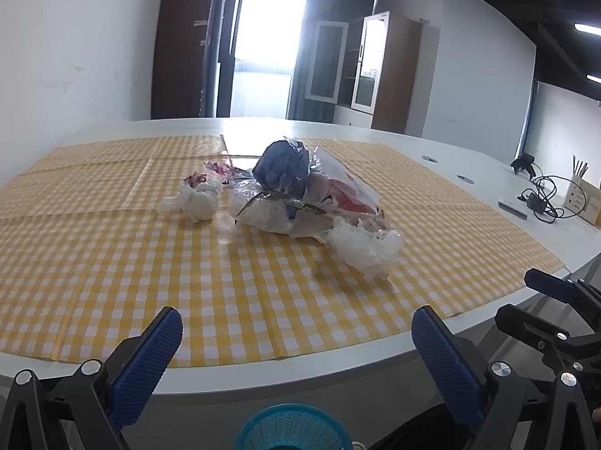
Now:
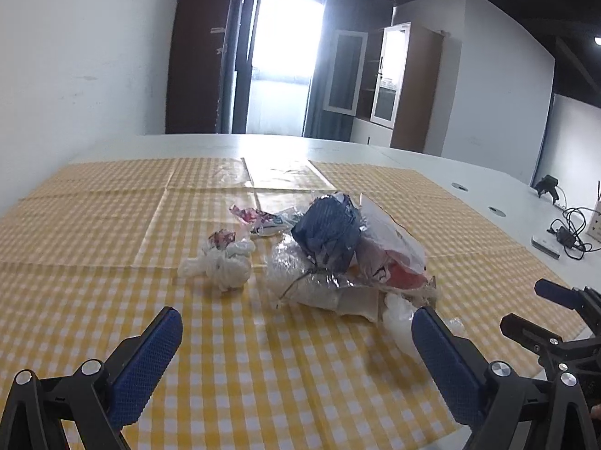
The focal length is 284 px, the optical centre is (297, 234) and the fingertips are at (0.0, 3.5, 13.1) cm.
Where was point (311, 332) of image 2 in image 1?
[267, 249]
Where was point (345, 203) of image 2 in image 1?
[297, 146]
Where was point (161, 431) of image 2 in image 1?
[129, 318]
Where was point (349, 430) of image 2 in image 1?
[293, 320]
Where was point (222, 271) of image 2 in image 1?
[193, 203]
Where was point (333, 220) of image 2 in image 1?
[284, 156]
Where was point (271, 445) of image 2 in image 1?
[221, 328]
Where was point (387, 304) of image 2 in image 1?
[333, 225]
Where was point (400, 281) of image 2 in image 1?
[347, 210]
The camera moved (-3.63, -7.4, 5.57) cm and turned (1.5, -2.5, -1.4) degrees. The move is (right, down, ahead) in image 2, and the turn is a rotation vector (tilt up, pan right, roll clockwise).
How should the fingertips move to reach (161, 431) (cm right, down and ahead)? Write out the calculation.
Same point in image 1: (129, 318)
Lens distortion: too large to triangulate
Depth ≈ 15.9 cm
Right of the camera ≈ -10.3 cm
Down from the camera ≈ 15.0 cm
From the fingertips = (right, down, depth) - fingertips = (-10.3, 15.0, 15.9) - (0.0, 3.5, 13.1) = (-10.3, 11.5, 2.8) cm
Between the fingers? no
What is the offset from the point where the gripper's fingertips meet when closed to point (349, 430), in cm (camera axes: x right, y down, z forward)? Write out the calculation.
Same point in image 1: (293, 320)
Lens distortion: too large to triangulate
Depth ≈ 18.5 cm
Right of the camera ≈ 4.2 cm
Down from the camera ≈ 15.7 cm
From the fingertips = (right, down, depth) - fingertips = (4.2, 15.7, 18.5) - (0.0, 3.5, 13.1) = (4.2, 12.2, 5.4) cm
Between the fingers? no
